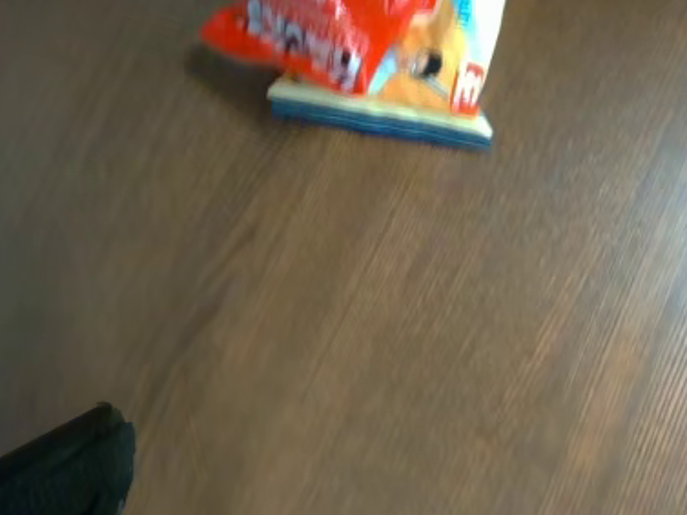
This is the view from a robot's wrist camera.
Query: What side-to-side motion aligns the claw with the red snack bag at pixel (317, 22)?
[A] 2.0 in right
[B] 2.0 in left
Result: B
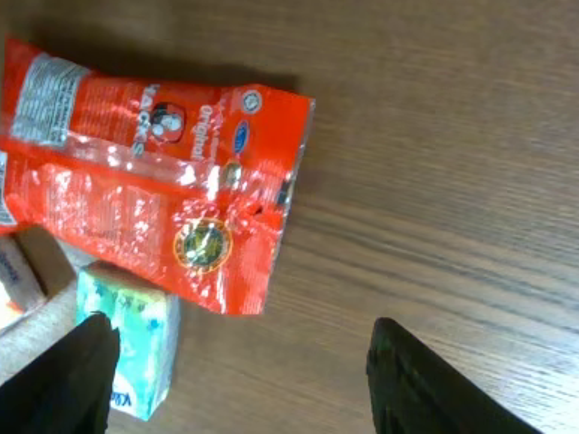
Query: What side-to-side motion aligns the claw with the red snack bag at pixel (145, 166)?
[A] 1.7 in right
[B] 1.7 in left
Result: B
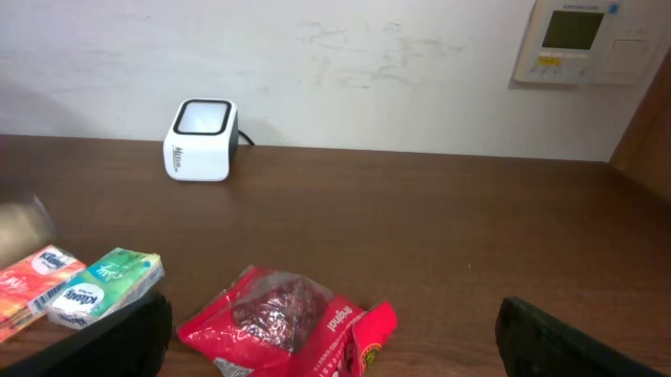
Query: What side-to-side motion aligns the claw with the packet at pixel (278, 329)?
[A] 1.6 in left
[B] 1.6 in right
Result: A
